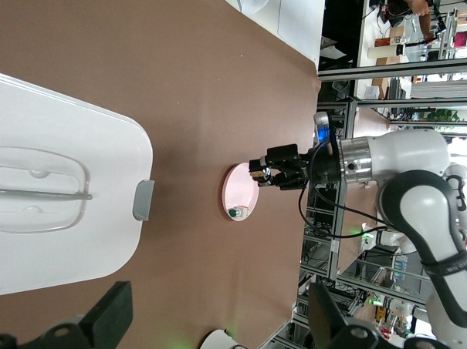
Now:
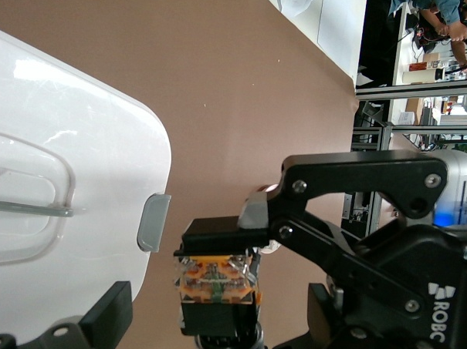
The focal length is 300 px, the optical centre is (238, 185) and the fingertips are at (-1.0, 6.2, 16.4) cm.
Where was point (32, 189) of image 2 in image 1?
[65, 183]
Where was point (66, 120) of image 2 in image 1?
[81, 137]
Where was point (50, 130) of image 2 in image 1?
[72, 145]
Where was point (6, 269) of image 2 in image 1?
[54, 233]
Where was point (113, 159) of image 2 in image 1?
[113, 159]
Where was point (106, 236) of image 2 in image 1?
[112, 211]
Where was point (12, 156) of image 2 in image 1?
[51, 163]
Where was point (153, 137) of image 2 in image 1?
[138, 141]
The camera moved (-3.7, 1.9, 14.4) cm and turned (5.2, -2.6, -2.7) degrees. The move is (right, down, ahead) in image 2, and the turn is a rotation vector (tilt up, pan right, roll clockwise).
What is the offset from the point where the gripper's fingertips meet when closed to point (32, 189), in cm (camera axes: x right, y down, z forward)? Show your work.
In image 1: (65, 183)
Lens distortion: small
With the camera's turn undone = (65, 183) rotated by (-5.2, 2.6, 2.7) degrees = (82, 202)
Parallax in x = 82 - 32 = 50 px
Pixels from centre = 82 - 238 = -156 px
Depth = (focal length * move right - pixels from centre * move ahead) / parallax = (300 * (-3.7) - (-156) * 14.4) / 50 = (-1110 - (-2246.4)) / 50 = 1136.4 / 50 = 22.7 cm
Right of the camera ~ -15.7 cm
Down from the camera ~ 0.2 cm
From the fingertips = (right, down, depth) - fingertips = (-15.7, 0.2, 22.7) - (-1.0, 6.2, 16.4) = (-14.7, -6.0, 6.3) cm
Between the fingers? no
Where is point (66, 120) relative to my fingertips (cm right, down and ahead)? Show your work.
In image 1: (81, 137)
Lens distortion: small
With the camera's turn undone = (81, 137) rotated by (-5.2, 2.6, 2.7) degrees = (101, 159)
Parallax in y = 159 - 120 = 39 px
Pixels from centre = 159 - 185 = -26 px
Depth = (focal length * move down - pixels from centre * move ahead) / parallax = (300 * 1.9 - (-26) * 14.4) / 39 = (570 - (-374.4)) / 39 = 944.4 / 39 = 24.2 cm
Right of the camera = (x - centre x) * depth / focal length = (66 - 238) * 24.2 / 300 = -13.9 cm
Down from the camera = (y - centre y) * depth / focal length = (120 - 185) * 24.2 / 300 = -5.2 cm
From the fingertips = (right, down, depth) - fingertips = (-13.9, -5.2, 24.2) - (-1.0, 6.2, 16.4) = (-12.9, -11.4, 7.8) cm
Between the fingers? no
